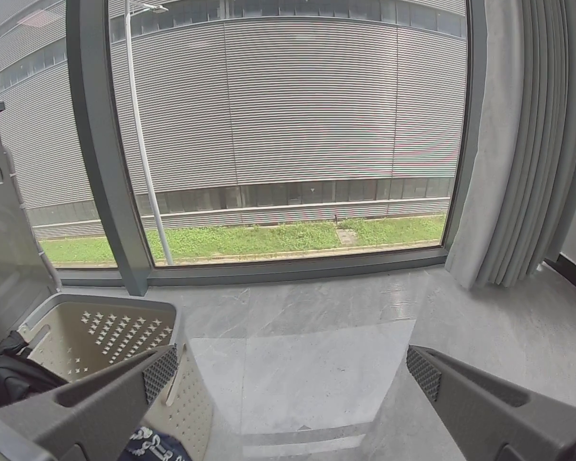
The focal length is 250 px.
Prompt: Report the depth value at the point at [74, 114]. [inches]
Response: 24.2

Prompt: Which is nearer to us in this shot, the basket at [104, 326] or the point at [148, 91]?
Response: basket at [104, 326]

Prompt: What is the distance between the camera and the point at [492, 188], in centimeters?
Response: 72.0

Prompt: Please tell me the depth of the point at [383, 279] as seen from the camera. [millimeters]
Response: 1036

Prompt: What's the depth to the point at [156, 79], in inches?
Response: 29.2

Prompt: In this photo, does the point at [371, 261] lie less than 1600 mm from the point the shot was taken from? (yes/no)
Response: yes

